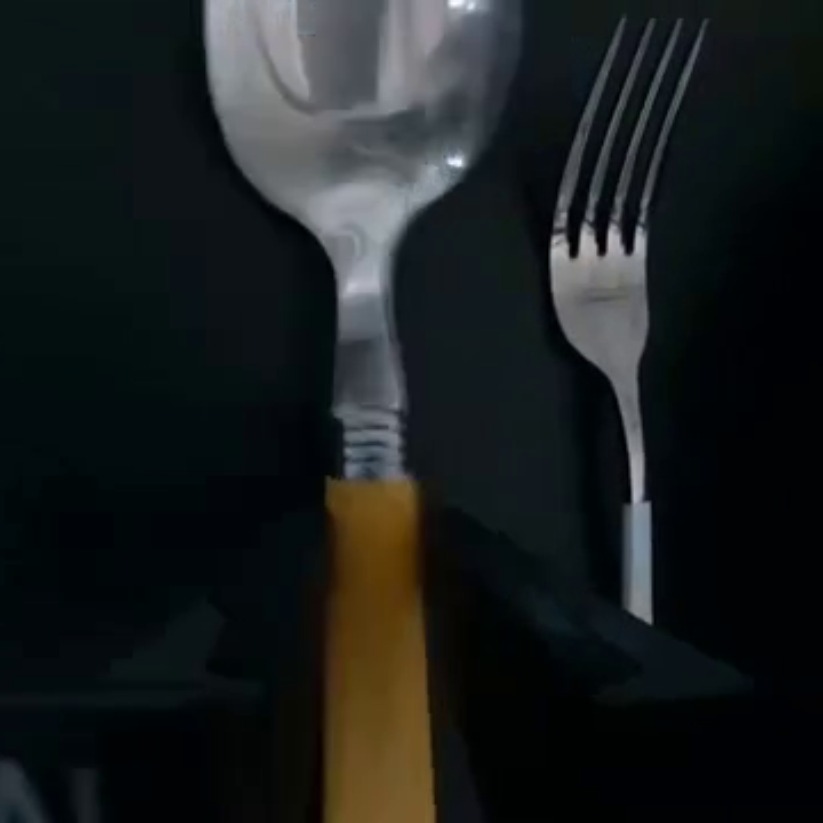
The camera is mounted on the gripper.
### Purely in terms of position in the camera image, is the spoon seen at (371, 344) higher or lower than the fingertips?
higher

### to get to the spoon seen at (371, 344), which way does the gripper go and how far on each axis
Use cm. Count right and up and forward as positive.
[-0.3, 2.8, 1.0]

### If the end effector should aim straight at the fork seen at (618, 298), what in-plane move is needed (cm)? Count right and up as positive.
[4.2, 3.1]

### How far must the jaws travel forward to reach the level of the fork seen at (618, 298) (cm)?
3.3

